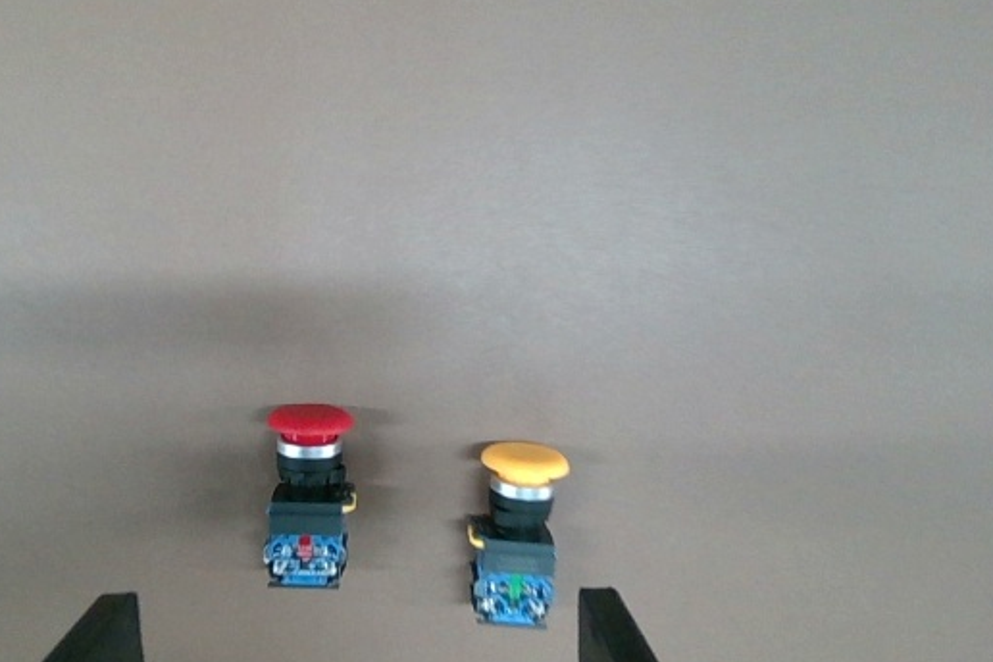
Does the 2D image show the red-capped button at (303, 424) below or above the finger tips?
above
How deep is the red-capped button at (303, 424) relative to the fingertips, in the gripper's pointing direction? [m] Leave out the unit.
0.15
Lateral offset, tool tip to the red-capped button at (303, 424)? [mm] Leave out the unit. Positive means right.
-32
